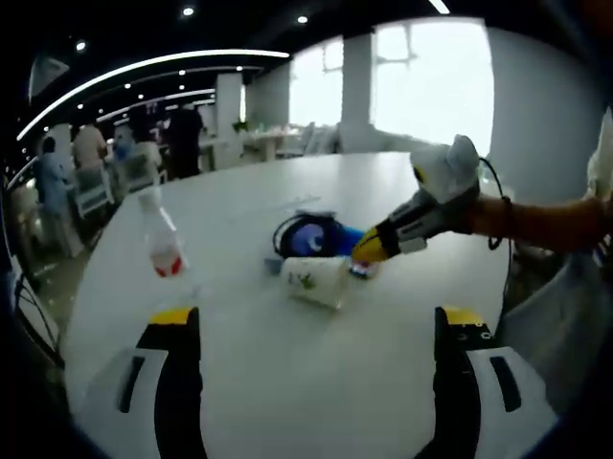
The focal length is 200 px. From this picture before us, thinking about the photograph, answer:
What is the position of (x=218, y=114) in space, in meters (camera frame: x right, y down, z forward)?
(-2.608, -3.000, 4.507)

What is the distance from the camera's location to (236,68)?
3.85 m

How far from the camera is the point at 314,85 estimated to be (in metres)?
3.30

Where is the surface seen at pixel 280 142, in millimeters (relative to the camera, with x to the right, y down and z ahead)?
(-616, -1453, 3392)

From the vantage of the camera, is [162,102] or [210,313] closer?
[210,313]

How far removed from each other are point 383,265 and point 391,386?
22.1 centimetres

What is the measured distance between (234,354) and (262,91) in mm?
6112

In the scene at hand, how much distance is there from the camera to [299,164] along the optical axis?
3.392ft

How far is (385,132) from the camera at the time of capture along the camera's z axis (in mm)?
2452

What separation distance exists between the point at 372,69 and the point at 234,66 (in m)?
3.70

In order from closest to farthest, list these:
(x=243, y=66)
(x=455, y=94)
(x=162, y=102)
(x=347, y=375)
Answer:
1. (x=347, y=375)
2. (x=455, y=94)
3. (x=162, y=102)
4. (x=243, y=66)

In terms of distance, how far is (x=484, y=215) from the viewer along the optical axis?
0.606ft

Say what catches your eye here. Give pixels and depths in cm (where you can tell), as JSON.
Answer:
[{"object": "paper cup", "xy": [314, 279], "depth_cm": 24.6}, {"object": "white counter", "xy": [288, 382], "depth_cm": 16.6}, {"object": "clear water bottle", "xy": [163, 239]}]

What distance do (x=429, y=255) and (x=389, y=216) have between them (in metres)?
0.19

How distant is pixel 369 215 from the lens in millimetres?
524

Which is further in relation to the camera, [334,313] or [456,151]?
[334,313]

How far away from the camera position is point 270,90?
174.18 inches

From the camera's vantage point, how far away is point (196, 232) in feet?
1.38
